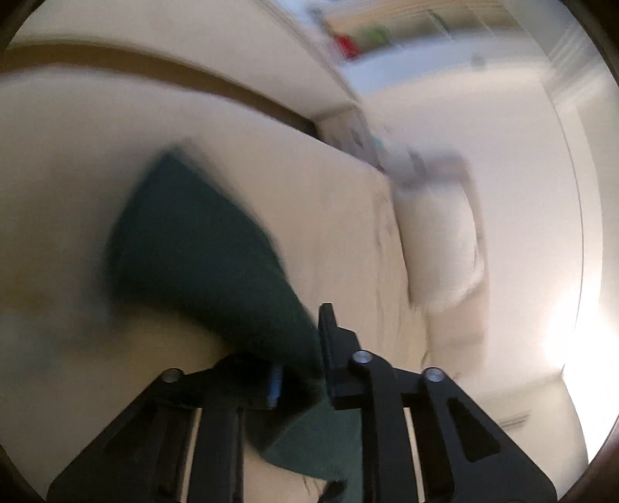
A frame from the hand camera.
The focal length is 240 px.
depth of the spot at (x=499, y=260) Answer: 1.540m
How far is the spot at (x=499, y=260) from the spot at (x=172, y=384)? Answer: 2.257m
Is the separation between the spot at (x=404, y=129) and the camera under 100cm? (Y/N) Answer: N
